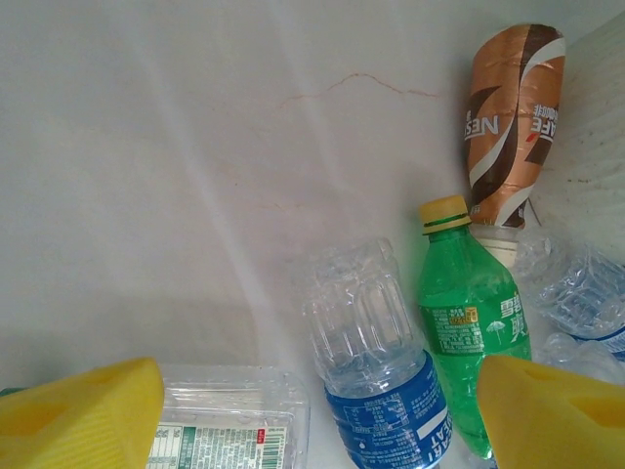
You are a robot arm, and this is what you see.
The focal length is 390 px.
Judged from the camera's view, is the sentence 'the brown bottle at x=508, y=117 is not on the gripper's right' true or false? Answer: false
If I tell you to grab whichever is farther left in the image, which do you take, the square bottle at x=229, y=421 or the brown bottle at x=508, y=117? Answer: the square bottle
If the blue-labelled bottle at x=376, y=371 and the square bottle at x=229, y=421 traded places, would the blue-labelled bottle at x=376, y=371 end up to the right or left of the square bottle at x=229, y=421? Answer: left
Which of the brown bottle at x=508, y=117 or the blue-labelled bottle at x=376, y=371 would a wiper moving upward from the image's bottom border reach sooner? Answer: the blue-labelled bottle
If you cropped rows off the top of the photo one at a time, which of the brown bottle at x=508, y=117 or the square bottle at x=229, y=421 would disappear first? Answer: the brown bottle
